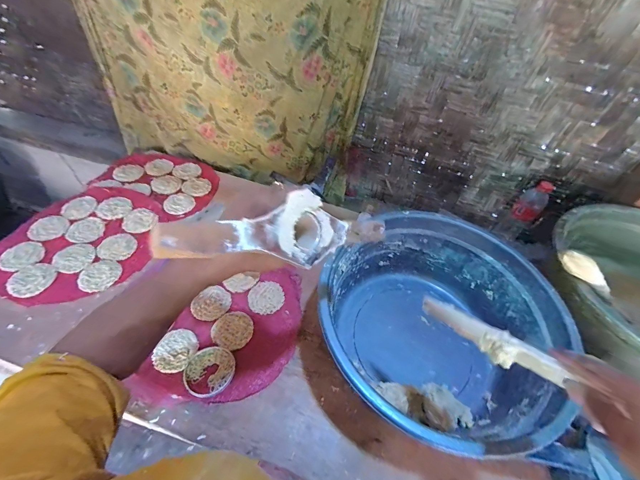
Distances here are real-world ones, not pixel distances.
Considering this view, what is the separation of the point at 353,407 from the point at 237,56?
846 millimetres

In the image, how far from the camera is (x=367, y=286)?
67.9 cm

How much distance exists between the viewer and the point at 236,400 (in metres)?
0.519

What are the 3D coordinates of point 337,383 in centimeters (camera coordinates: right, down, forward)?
(3.5, 27.7, 55.7)

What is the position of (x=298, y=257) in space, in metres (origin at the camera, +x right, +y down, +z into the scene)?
(-0.021, 0.017, 0.285)

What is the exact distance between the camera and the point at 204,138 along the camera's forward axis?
961 mm

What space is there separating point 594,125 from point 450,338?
2.049ft

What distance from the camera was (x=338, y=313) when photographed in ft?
2.043

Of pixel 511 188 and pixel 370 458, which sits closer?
pixel 370 458

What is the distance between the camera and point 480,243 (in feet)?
1.982

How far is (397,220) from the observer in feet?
2.002

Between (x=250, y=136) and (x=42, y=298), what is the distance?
64.2 centimetres

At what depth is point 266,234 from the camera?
258mm

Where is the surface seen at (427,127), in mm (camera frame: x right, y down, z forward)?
(312, -324, 830)

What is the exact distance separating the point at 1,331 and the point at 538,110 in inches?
50.06

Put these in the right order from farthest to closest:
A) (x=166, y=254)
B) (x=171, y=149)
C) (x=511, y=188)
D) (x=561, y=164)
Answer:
(x=171, y=149)
(x=511, y=188)
(x=561, y=164)
(x=166, y=254)

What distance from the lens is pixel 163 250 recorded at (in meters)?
0.200

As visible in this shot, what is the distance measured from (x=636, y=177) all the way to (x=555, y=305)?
0.536 meters

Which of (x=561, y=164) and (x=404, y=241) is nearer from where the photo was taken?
(x=404, y=241)

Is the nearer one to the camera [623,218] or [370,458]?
[370,458]

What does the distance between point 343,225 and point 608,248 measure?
31.82 inches

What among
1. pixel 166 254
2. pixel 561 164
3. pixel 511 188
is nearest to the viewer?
pixel 166 254

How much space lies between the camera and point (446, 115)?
2.586ft
